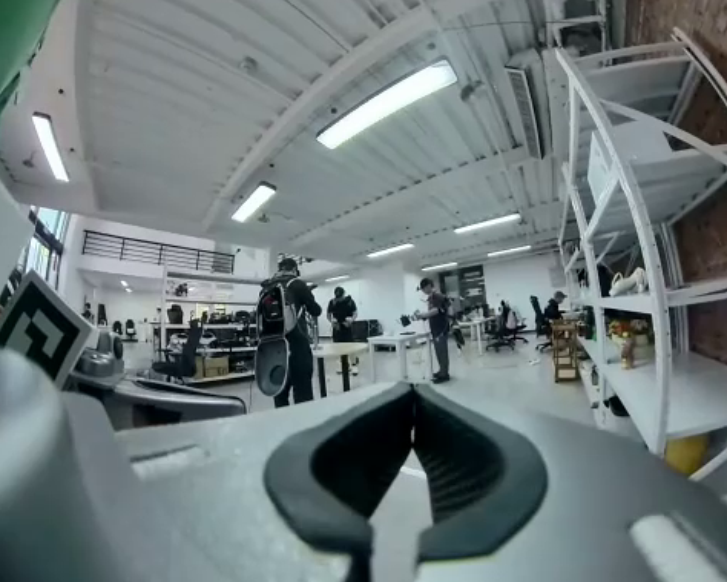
Query: Give me the depth of the spot at pixel (436, 272). (in metres)
Result: around 5.39 m
Query: Depth to the spot at pixel (539, 357), please. (in metres)
Result: around 3.40 m
Query: Depth estimate for the spot at pixel (509, 143), please. (in metres)
Result: around 2.01 m
Query: What distance is there between the spot at pixel (503, 218) and the spot at pixel (382, 92)? (in metres)
Result: around 3.03 m
